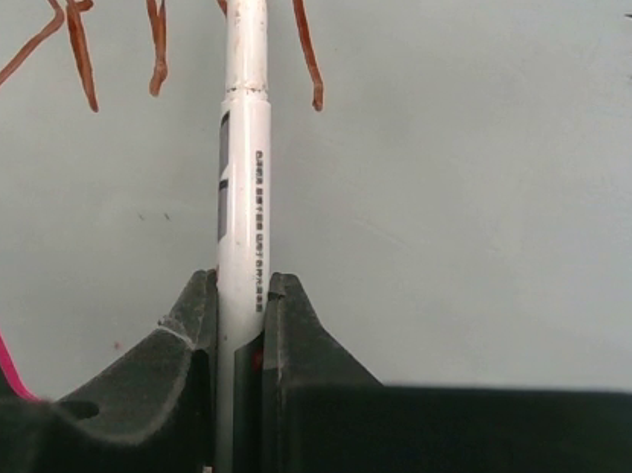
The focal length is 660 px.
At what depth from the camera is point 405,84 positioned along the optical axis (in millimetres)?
168

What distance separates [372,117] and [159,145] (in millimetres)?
62

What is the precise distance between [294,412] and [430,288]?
19.2cm

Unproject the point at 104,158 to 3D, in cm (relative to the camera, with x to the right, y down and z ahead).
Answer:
(-6.4, -2.3, 19.6)

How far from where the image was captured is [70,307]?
0.821 feet

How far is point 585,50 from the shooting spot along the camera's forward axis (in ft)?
0.516

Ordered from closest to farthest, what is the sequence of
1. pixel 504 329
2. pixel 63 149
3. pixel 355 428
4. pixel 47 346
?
pixel 355 428
pixel 63 149
pixel 504 329
pixel 47 346

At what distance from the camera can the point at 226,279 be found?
0.404 ft

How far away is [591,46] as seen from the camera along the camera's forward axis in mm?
156

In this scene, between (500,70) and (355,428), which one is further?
(500,70)

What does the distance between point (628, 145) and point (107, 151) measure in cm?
14.5

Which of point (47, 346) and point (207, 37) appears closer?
point (207, 37)

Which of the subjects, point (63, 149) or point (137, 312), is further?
point (137, 312)

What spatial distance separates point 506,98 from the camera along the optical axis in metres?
0.168

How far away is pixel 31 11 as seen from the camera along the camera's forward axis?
162 millimetres

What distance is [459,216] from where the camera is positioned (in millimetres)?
198

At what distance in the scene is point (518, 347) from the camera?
0.781ft

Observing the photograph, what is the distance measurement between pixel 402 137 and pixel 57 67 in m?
0.096

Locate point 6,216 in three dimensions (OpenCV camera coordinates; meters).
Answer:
(-0.105, -0.007, 0.218)

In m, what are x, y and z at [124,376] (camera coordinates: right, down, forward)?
(-0.024, 0.018, 0.083)

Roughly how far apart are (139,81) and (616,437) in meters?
0.163

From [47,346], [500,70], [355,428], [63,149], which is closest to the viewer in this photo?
[355,428]

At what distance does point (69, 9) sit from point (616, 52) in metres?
0.133
